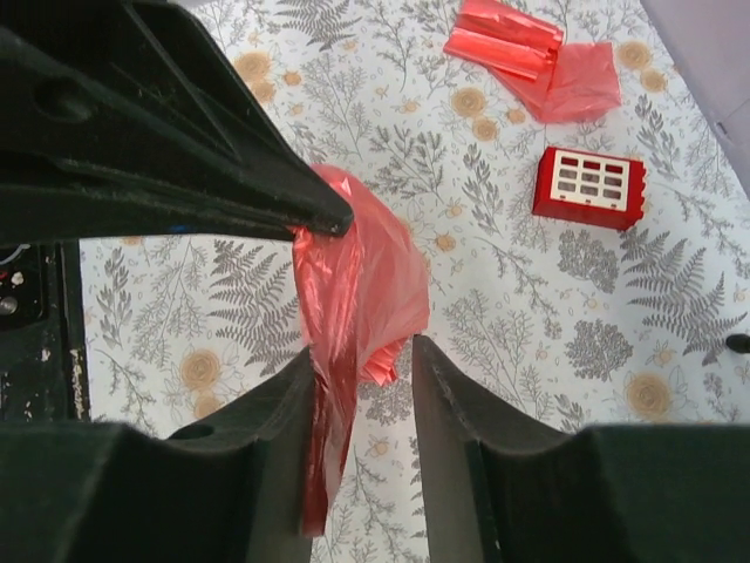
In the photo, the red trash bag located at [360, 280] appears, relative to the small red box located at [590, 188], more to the left.
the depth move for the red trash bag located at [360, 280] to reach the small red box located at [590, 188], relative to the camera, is farther
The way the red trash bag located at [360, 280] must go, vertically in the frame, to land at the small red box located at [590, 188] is up.
